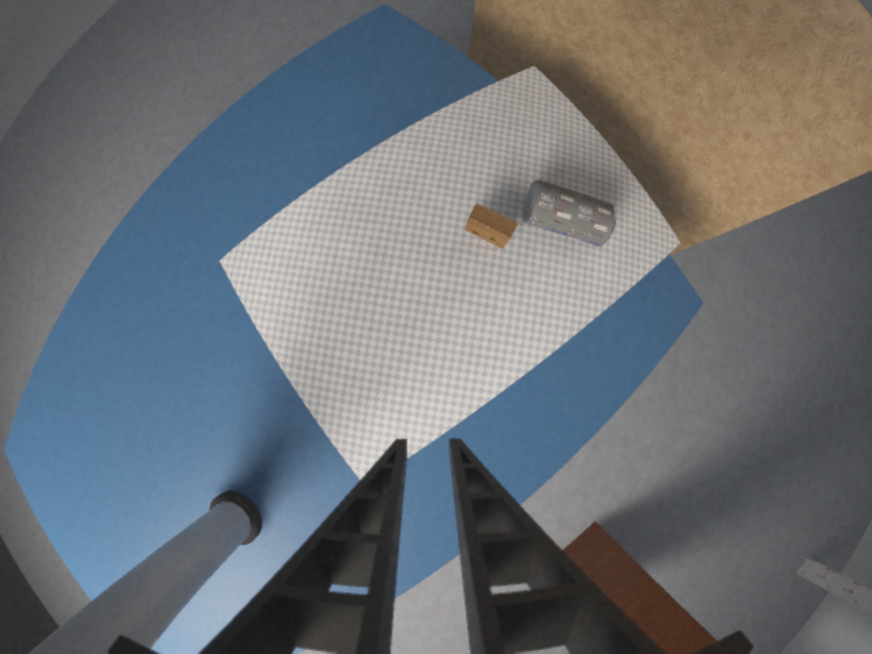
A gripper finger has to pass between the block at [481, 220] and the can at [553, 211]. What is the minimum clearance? approximately 20 mm
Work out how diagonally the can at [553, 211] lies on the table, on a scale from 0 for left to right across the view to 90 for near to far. approximately 14°
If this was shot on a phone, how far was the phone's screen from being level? approximately 4°
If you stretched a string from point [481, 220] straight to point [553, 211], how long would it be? approximately 97 mm
